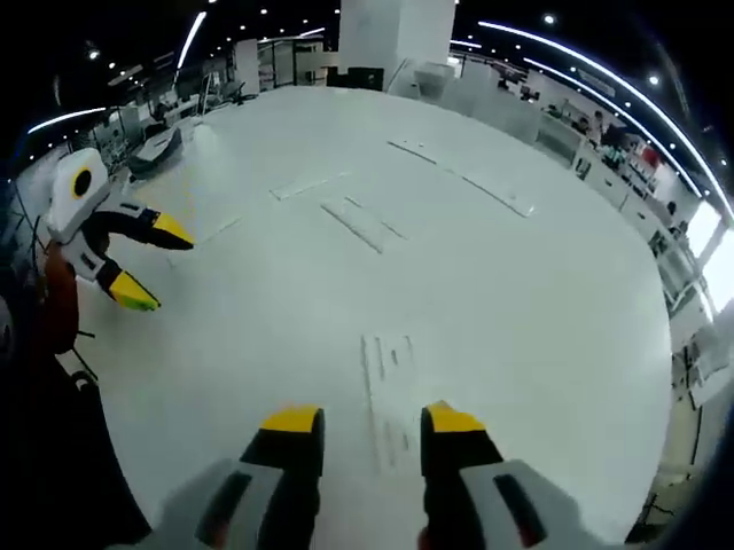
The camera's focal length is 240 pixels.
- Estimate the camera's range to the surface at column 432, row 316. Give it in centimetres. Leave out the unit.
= 18.9
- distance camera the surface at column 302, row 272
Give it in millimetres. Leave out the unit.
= 208
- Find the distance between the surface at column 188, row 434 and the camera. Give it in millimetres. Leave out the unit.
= 117
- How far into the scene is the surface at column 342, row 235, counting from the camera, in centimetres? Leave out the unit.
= 23.8
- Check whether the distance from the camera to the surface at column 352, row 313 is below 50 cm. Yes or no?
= yes
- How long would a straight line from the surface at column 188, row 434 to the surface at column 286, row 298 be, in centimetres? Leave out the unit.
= 14.0
